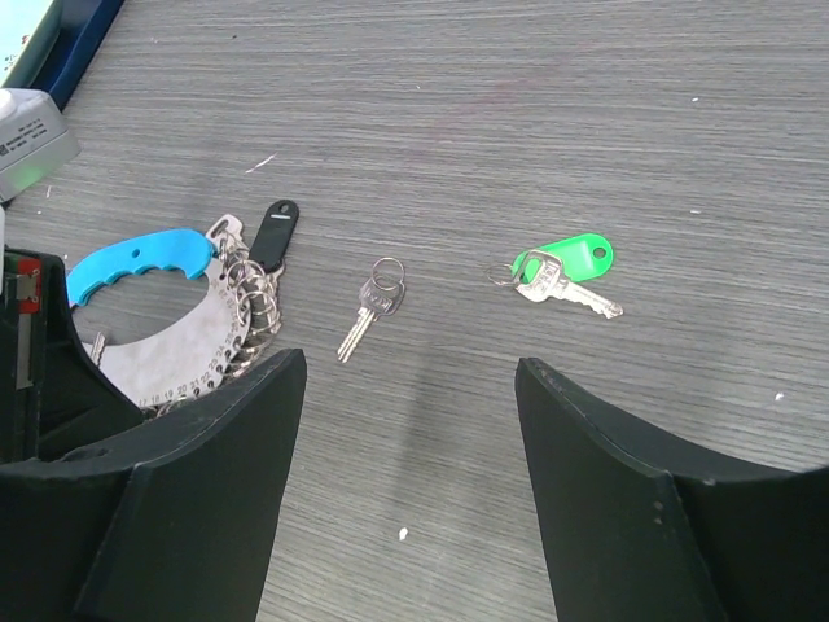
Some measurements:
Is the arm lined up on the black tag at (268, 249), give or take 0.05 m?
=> No.
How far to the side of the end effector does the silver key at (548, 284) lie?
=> 0.067 m to the right.
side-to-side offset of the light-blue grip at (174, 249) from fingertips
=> 0.151 m to the left.
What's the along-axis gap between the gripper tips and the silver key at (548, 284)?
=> Approximately 0.087 m.
